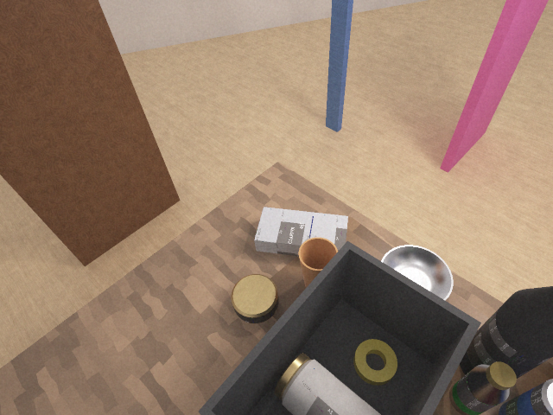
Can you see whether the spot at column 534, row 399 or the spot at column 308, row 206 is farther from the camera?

the spot at column 308, row 206

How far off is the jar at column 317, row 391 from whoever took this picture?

approx. 49.4 cm

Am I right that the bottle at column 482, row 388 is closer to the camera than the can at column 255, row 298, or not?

yes

